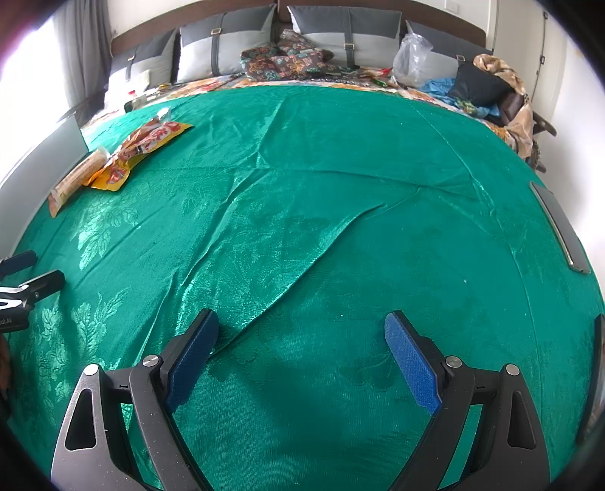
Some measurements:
The scene depth at the point at x=464, y=161 is 22.7 centimetres.
The depth of the point at x=380, y=426 is 8.1 centimetres.
The estimated depth of the point at x=388, y=355 from the camera is 10.3 centimetres.
In this image, the depth of the point at x=106, y=223 is roughly 16.5 centimetres.
Measured from the camera, the point at x=163, y=182 is 19.7 centimetres away.
The 3D distance between the point at x=388, y=355 and the point at x=464, y=161 comes to 26.5 centimetres.
The distance between the lens and the point at x=124, y=224 is 16.3 centimetres.
In this image, the depth of the point at x=373, y=377 is roughly 9.7 centimetres.
